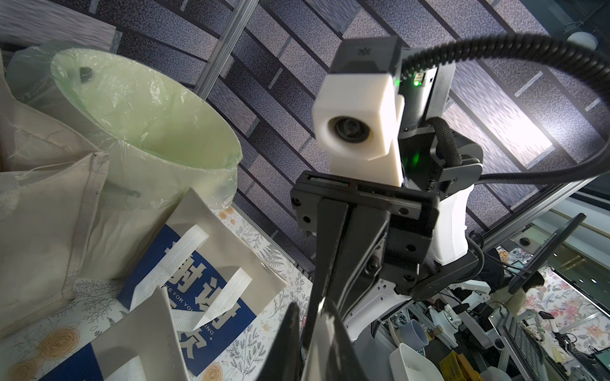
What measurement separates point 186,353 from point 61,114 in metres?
0.376

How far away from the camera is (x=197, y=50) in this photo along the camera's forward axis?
0.650 meters

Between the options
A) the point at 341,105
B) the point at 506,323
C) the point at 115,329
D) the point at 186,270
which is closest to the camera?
the point at 341,105

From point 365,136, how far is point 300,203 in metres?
0.084

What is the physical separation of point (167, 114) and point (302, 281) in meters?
0.613

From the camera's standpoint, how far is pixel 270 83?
2.333 ft

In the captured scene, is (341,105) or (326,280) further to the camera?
(326,280)

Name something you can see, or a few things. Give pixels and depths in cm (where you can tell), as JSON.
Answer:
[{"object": "tote bag", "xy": [43, 171]}, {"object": "bin liner", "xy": [148, 109], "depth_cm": 43.0}]

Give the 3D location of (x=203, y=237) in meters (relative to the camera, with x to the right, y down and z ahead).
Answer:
(-0.153, 0.066, 0.314)

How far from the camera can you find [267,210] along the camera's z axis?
84.0cm

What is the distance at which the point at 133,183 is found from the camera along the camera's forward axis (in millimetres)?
272

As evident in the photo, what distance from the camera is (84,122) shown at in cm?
23.3

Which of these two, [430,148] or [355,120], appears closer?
[355,120]

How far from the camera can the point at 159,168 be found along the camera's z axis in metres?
0.273

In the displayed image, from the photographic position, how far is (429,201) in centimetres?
14.1

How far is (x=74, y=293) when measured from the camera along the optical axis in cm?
35.0

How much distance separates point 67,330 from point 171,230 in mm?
210

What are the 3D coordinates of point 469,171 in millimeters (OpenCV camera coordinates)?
(161, -17, 214)
